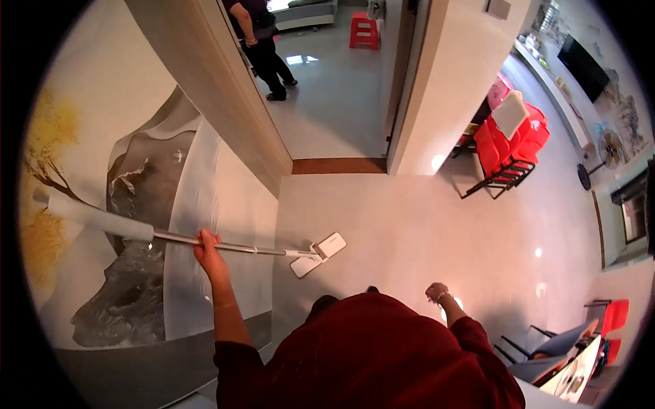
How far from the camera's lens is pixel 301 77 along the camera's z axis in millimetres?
2041

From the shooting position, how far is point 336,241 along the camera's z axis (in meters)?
1.451

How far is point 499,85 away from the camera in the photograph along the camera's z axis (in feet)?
2.970

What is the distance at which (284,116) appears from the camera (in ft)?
6.219

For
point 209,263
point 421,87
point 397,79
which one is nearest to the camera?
point 209,263

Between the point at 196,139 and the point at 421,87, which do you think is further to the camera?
the point at 421,87

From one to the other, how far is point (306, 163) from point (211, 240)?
4.476ft

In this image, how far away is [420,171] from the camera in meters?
1.582

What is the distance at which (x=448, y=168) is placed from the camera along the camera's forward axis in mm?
1571

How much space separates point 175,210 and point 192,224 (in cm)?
9.8

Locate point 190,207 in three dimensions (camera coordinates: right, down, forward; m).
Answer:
(-0.522, 0.003, 0.599)

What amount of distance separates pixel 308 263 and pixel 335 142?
38.92 inches

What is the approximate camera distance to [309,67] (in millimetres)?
2095

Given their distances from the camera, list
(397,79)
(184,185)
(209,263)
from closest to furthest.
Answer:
1. (209,263)
2. (184,185)
3. (397,79)

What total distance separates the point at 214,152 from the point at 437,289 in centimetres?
97.0

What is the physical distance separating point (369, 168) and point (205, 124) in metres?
1.245

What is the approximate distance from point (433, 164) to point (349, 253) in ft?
3.022

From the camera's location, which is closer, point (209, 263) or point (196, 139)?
point (209, 263)

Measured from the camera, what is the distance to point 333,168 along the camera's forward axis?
165.0cm

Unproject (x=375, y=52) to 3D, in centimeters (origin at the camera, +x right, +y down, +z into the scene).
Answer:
(41.3, -179.3, 193.9)

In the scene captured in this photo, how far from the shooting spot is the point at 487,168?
112.7 cm

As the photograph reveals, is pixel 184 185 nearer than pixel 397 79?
Yes

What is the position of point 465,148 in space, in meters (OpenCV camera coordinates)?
(1.038, -0.487, 1.471)
